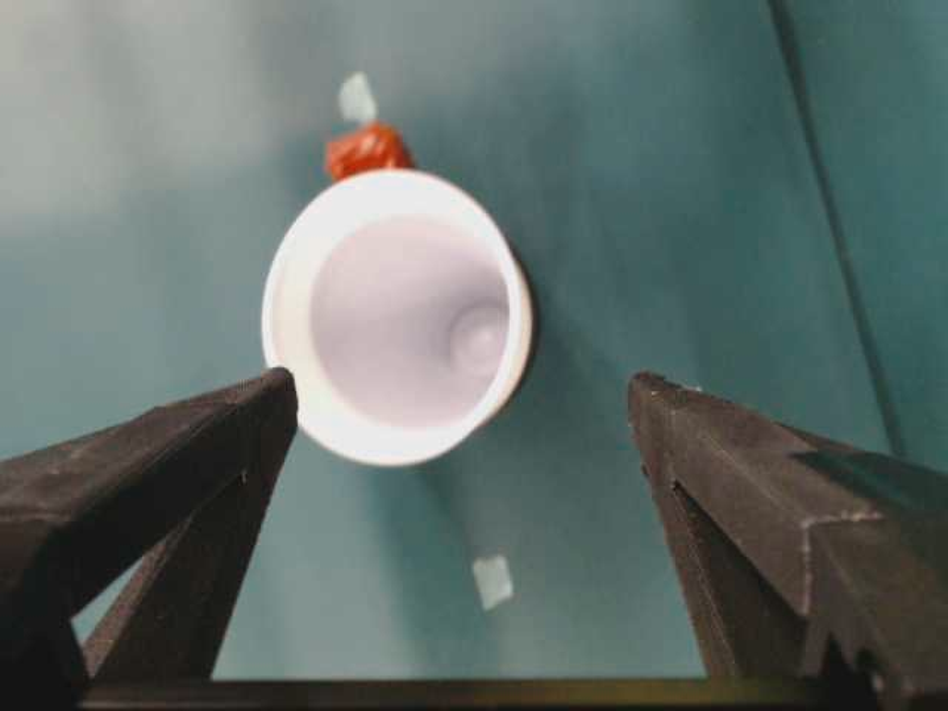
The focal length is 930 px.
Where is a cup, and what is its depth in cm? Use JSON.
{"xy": [400, 314], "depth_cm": 29.5}
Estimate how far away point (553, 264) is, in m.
0.331
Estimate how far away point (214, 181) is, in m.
0.336
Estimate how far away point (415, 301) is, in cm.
29.7
